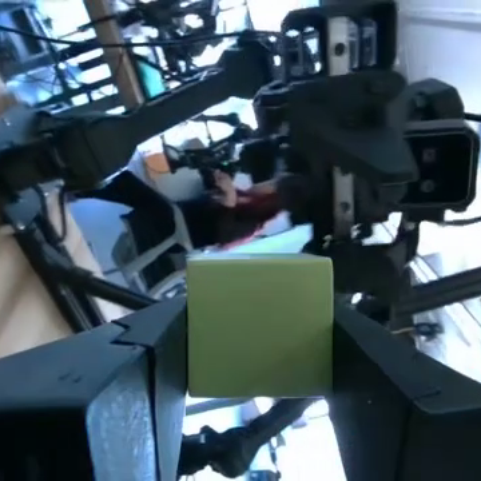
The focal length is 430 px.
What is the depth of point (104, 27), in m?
1.538
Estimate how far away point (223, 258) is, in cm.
9.6
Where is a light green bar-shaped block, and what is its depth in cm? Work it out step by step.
Pixel: (258, 302)
Edges: (189, 325), (332, 325)
Apparent span = 332 - 189 = 143 px
Real span ~ 3.1 cm
Depth = focal length * real span / apparent span = 430 * 3.1 / 143 = 9.3 cm
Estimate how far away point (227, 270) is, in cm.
9.5
